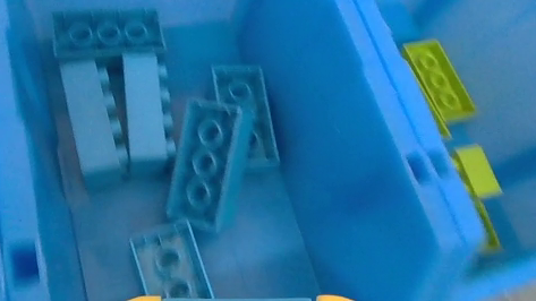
Operator: To pick up the small light-blue studded plastic brick near column 210, row 166, how wide is it across?
A. 2 cm B. 4 cm C. 1 cm D. 7 cm
Robot: B
Operator: Longest visible extent of the small light-blue studded plastic brick near column 210, row 166?
A. 3 cm B. 7 cm
Robot: B
Operator: what depth is the small light-blue studded plastic brick near column 210, row 166 at
A. 24 cm B. 13 cm
Robot: A
